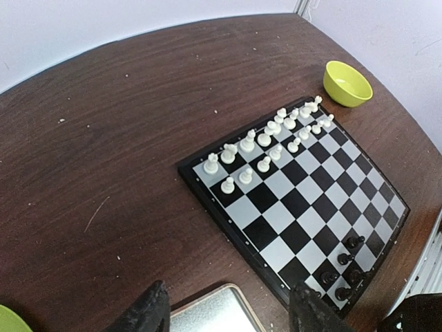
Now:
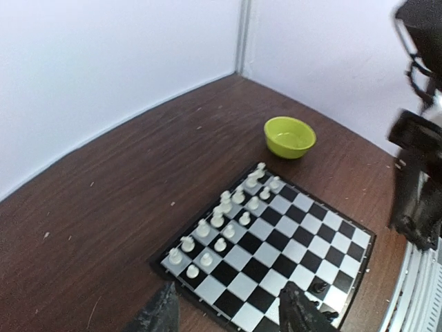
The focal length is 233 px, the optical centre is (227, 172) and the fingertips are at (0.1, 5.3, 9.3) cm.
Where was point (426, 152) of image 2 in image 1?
out of view
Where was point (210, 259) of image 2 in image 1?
[251, 177]
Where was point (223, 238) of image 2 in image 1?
[269, 158]
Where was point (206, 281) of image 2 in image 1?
[241, 202]
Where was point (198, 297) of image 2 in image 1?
[228, 216]
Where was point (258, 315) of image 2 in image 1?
[289, 254]
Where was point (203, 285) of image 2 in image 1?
[236, 205]
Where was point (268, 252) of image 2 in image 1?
[311, 188]
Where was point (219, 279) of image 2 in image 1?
[256, 202]
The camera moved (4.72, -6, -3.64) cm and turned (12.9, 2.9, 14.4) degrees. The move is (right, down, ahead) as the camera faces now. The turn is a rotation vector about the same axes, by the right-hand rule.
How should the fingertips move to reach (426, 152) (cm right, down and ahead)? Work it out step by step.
Same point in image 1: out of view, so can't triangulate
Depth ≈ 15.0 cm
Right of the camera ≈ 17.2 cm
Down from the camera ≈ -1.7 cm
From the fingertips = (right, down, depth) − fingertips = (17.2, -1.7, 15.0) − (0.1, 5.3, 9.3) = (17.1, -7.0, 5.7) cm
Between the fingers? no
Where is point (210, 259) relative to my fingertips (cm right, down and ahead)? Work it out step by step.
Same point in image 1: (251, 177)
Lens distortion: small
Without the rotation = (251, 177) rotated by (-12.9, -2.9, -14.4) degrees = (247, 225)
Parallax in x = 247 − 210 = 37 px
Pixels from centre = 247 − 227 = 20 px
Depth = (focal length × move right − pixels from centre × move ahead) / parallax = (233 × 4.72 − 20 × (-3.64)) / 37 = (1099.76 − (-72.8)) / 37 = 1172.56 / 37 = 31.7 cm
Right of the camera ≈ -2.3 cm
Down from the camera ≈ 12.3 cm
From the fingertips = (right, down, depth) − fingertips = (-2.3, 12.3, 31.7) − (0.1, 5.3, 9.3) = (-2.4, 7.0, 22.4) cm
Between the fingers? no
